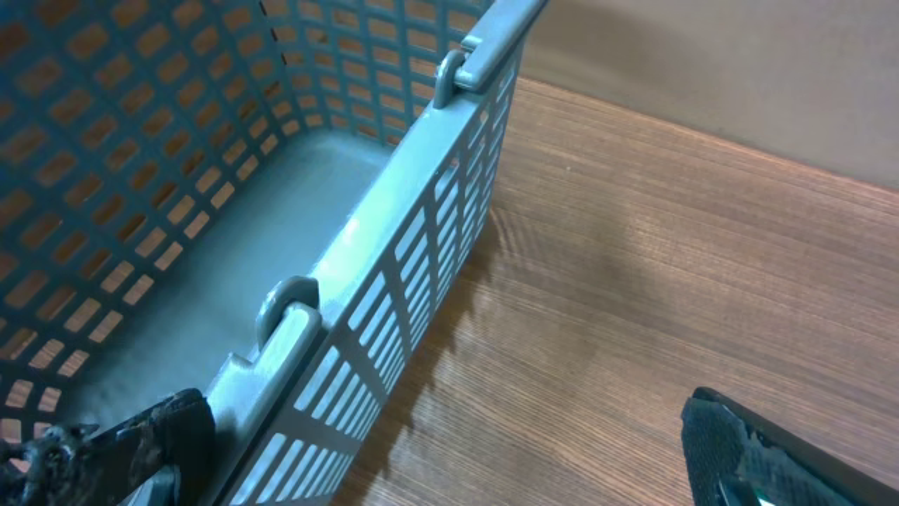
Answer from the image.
Q: in my own camera frame should I move up or down so I'm pointing straight at the grey plastic lattice basket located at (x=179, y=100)
A: up
Q: Tell me whether the grey plastic lattice basket is left or right of the end effector.
A: left
Q: How much approach distance remains between the fingertips and the grey plastic lattice basket?
A: about 0.299 metres
